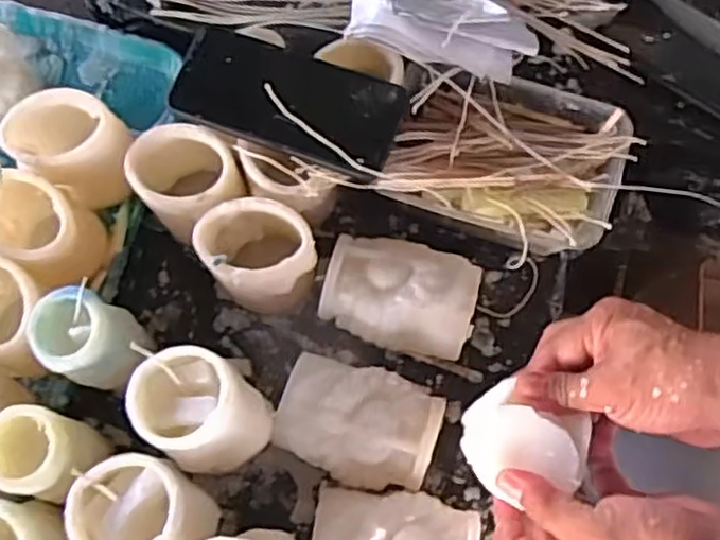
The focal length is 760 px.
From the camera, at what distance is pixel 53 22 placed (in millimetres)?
627

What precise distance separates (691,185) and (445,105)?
20.5 cm

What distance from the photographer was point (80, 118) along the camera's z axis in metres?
0.55

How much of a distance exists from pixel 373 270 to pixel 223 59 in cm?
18.1

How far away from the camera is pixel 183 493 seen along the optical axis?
44.3 centimetres

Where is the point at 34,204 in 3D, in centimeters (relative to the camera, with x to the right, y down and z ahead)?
(-24.2, -4.9, 56.4)

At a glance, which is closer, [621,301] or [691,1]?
[621,301]

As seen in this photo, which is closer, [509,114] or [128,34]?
[509,114]

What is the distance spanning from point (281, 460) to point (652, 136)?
35.3cm

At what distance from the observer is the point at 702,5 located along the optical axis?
23.58 inches

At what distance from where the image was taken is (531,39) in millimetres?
532

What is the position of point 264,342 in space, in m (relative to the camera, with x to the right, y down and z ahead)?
(-0.071, 0.054, 0.566)

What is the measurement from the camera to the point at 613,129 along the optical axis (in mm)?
543

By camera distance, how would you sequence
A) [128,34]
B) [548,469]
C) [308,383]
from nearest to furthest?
[548,469] → [308,383] → [128,34]

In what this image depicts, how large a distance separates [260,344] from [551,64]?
0.30m

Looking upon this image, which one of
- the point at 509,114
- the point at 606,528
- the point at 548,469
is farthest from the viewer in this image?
the point at 509,114

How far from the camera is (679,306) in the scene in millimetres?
1225

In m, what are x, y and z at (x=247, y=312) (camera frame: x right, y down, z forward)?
(-0.084, 0.032, 0.570)

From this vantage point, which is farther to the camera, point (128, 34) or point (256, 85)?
point (128, 34)

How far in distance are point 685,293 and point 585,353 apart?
0.86 m

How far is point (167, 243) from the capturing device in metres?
0.59

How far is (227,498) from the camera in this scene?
1.764 ft

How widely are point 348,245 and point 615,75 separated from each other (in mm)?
239
